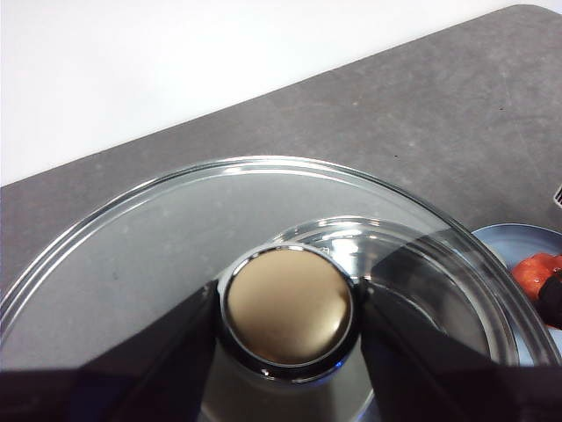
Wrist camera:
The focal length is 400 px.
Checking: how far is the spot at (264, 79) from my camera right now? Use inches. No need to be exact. Its depth is about 31in.
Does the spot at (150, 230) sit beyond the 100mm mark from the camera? Yes.
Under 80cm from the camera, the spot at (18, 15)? Yes.
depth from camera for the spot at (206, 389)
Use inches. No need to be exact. I'd say 5in.
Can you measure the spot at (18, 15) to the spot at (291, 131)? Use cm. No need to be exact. ~44cm
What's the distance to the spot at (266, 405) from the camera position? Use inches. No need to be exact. Looks like 5in.
